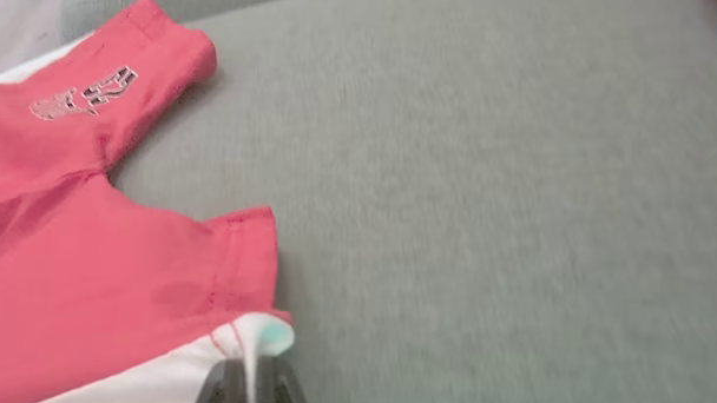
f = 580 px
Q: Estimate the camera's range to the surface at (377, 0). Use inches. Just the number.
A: 14.5
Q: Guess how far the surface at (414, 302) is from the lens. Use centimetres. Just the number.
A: 20.2
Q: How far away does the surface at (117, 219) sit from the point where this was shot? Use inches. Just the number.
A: 8.8
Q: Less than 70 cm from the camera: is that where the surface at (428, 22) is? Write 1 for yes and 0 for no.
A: 1
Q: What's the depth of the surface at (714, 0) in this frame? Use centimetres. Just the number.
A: 31.2
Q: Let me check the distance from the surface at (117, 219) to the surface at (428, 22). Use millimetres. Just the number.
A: 194
